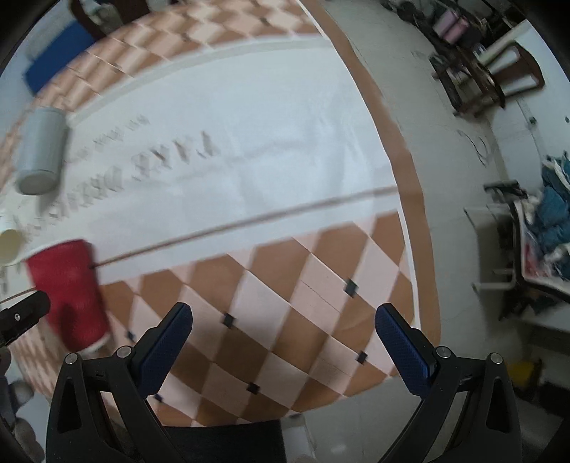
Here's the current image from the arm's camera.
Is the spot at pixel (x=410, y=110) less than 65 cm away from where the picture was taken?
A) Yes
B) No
B
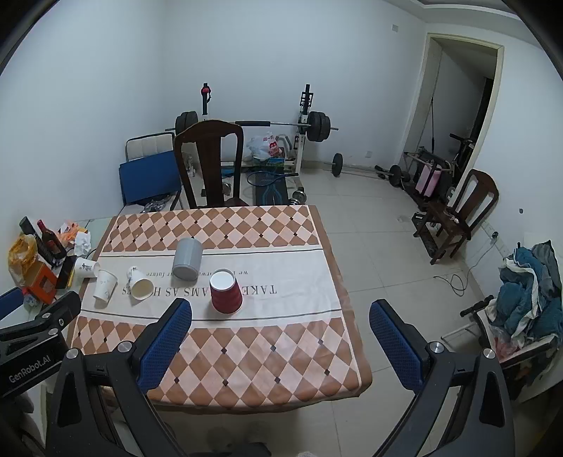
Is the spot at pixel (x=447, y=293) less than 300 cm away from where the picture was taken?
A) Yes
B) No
A
